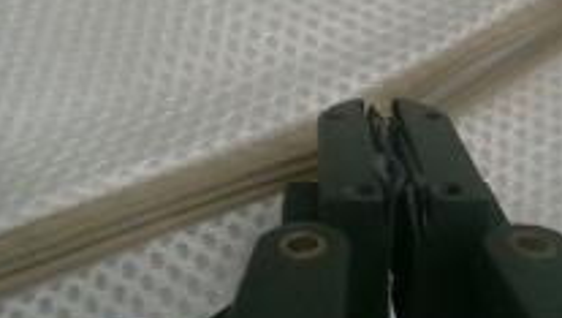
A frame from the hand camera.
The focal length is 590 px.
Q1. How much is the distance from point 460,14 to point 139,80 (centimeters)?
A1. 7.3 centimetres

Q2. Please report the distance between the lens and point 9,150. (Unit: centimeters)
A2. 11.9 centimetres

Q3. How far is point 460,14 from me, looking through this camera (centimeters)?
A3. 13.2 centimetres

Q4. how much deeper in the frame is point 33,33 than point 400,262
(Unit: centimeters)
A4. 4.4 centimetres

Q5. What's the camera's distance to point 177,93 (centimeters)?
A5. 12.3 centimetres

